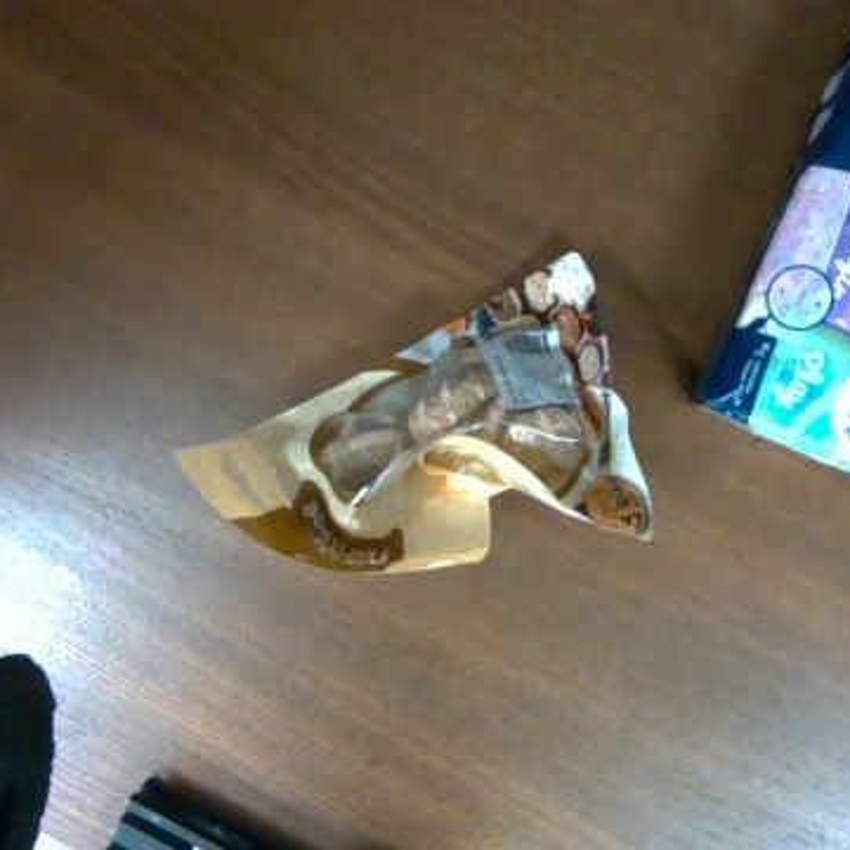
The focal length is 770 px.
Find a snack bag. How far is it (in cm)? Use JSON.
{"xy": [357, 482], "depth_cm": 35.2}
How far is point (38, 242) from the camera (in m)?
0.400
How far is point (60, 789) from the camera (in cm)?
42.4
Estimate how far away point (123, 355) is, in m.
0.401
